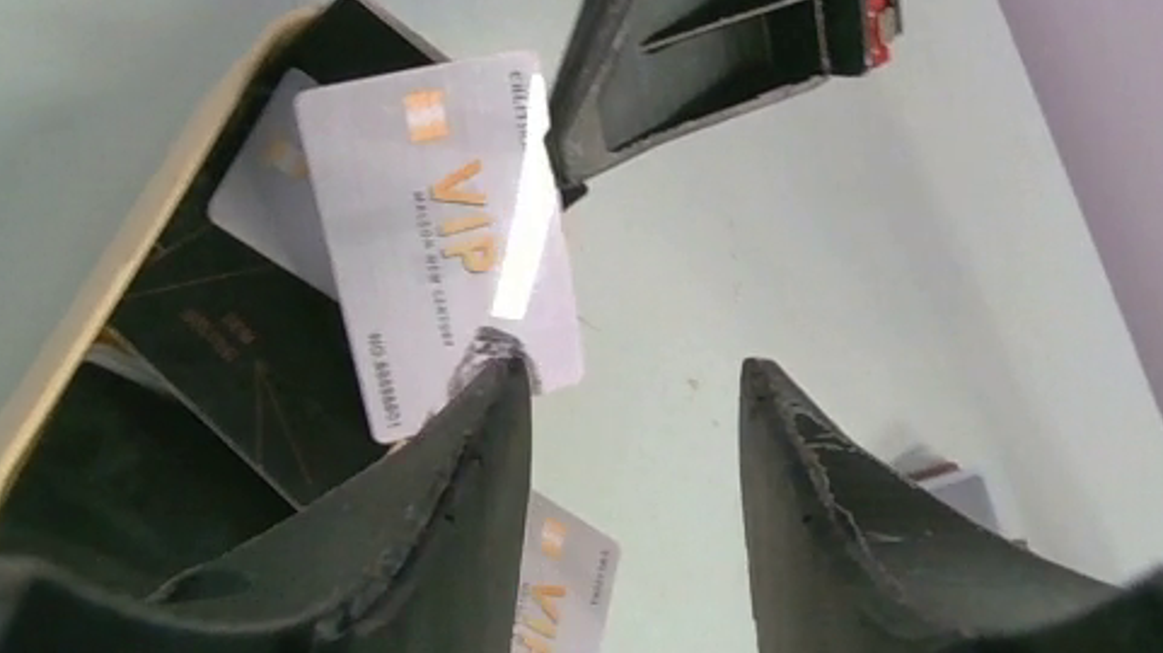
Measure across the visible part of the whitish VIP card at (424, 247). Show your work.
True span ≈ 5.2 cm
Endpoints: (332, 269), (556, 218)
Span in pixels = √((556 - 332)² + (269 - 218)²) = 230 px
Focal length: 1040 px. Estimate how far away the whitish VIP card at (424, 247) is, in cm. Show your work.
Depth = focal length · true span / span in pixels = 1040 · 5.2 / 230 = 23.5 cm
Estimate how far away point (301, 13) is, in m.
0.262
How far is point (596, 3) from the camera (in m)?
0.246
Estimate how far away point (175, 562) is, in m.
0.213
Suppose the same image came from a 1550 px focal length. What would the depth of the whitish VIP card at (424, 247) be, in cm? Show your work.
Depth = focal length · true span / span in pixels = 1550 · 5.2 / 230 = 35.0 cm
